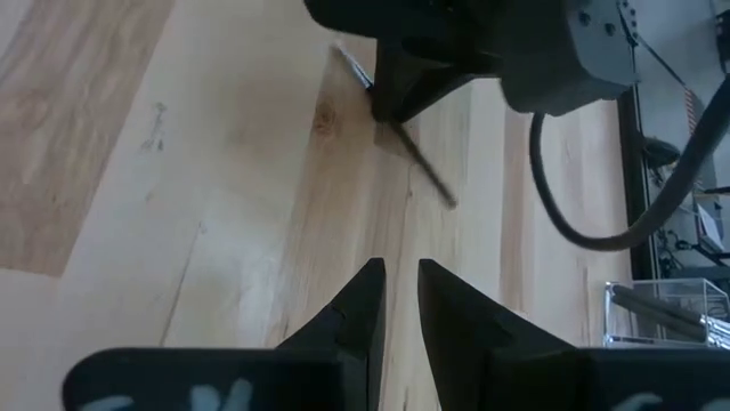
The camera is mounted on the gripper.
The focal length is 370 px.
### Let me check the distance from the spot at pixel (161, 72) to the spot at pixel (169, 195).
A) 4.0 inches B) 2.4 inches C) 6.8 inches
B)

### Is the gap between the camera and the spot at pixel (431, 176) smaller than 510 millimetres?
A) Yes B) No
A)

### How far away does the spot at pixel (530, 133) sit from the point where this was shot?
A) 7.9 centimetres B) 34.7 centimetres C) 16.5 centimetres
B)

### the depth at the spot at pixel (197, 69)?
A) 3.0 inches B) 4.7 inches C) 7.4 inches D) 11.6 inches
C)

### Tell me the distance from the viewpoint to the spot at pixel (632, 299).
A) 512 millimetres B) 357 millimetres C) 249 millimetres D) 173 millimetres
B)

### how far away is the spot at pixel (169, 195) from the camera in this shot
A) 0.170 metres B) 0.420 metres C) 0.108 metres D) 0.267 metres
A)

